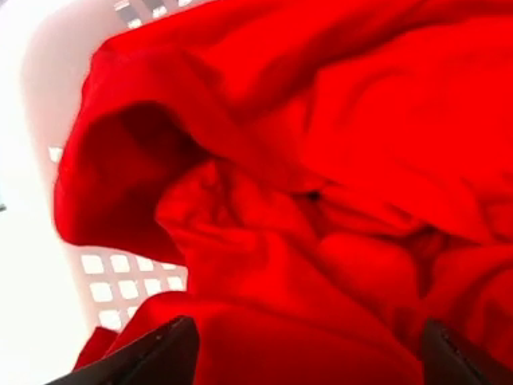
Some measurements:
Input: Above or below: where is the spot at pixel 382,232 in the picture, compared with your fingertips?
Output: The spot at pixel 382,232 appears above the fingertips in the picture.
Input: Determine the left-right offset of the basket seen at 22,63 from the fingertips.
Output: Roughly 9.5 centimetres left for the basket seen at 22,63.
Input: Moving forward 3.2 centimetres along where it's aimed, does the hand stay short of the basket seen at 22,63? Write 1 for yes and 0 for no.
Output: 1
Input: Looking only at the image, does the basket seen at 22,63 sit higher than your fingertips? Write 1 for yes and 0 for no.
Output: 1.
